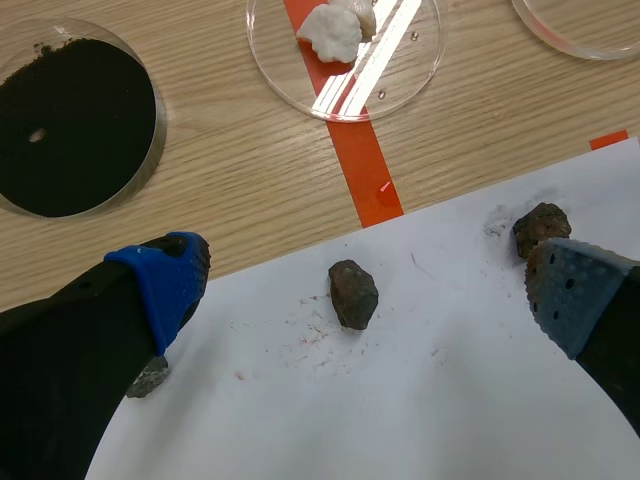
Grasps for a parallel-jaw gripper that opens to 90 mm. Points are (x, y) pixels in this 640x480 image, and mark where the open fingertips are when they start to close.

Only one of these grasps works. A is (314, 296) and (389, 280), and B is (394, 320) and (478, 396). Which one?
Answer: A

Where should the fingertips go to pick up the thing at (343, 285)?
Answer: [[307, 303], [398, 285]]

